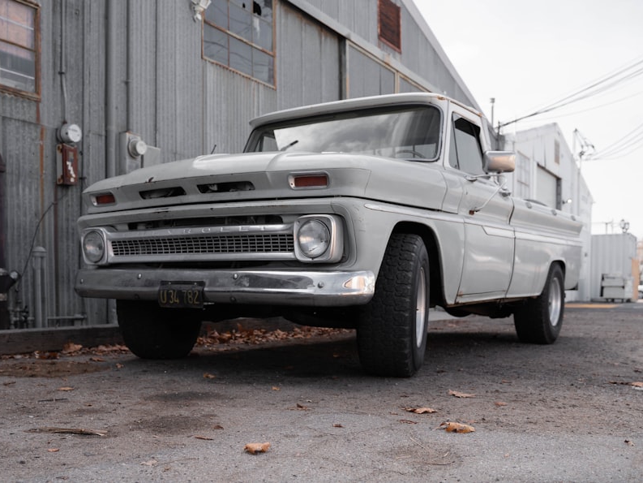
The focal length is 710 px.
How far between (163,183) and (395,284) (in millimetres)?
1621

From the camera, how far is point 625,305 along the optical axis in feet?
74.5

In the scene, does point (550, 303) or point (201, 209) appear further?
point (550, 303)

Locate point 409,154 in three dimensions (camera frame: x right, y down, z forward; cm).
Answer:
(66, -64, 528)

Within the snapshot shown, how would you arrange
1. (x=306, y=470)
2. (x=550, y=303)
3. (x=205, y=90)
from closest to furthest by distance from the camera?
1. (x=306, y=470)
2. (x=550, y=303)
3. (x=205, y=90)

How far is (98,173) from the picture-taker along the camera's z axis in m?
7.93

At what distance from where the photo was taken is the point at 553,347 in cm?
736

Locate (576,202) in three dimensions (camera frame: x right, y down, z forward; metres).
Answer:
(10.98, -1.68, 30.92)

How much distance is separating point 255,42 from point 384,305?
7.23 metres

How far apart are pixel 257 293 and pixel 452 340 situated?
4293 mm

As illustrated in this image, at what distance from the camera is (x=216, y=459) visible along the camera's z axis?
2.62m

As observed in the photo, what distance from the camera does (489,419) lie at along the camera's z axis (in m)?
3.48

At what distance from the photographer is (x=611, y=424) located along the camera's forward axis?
3.44 metres

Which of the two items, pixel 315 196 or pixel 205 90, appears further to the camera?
pixel 205 90

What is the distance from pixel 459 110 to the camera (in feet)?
19.1

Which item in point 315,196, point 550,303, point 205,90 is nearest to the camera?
point 315,196

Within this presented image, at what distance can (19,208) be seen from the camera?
22.7 feet

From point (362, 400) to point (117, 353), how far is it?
306 cm

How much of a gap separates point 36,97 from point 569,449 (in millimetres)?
6216

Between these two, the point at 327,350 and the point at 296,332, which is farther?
the point at 296,332

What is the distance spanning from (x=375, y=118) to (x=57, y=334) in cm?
338

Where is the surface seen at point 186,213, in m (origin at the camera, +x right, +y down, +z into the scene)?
(-0.85, -0.18, 4.46)

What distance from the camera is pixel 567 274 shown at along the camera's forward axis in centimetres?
816
